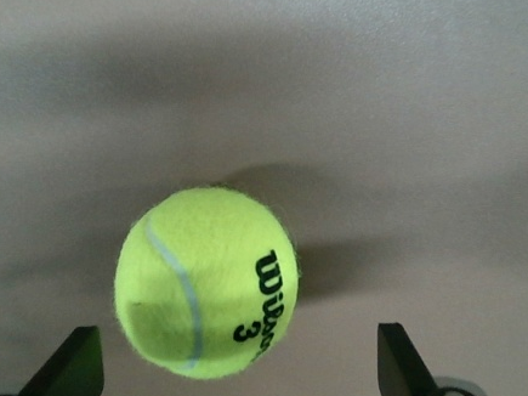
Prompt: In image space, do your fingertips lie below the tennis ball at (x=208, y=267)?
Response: yes

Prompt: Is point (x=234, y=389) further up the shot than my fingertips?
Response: no

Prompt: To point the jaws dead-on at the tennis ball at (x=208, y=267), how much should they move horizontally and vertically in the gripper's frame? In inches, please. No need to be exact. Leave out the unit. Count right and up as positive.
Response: 0, 1

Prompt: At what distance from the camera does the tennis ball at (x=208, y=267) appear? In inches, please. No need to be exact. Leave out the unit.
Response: 6

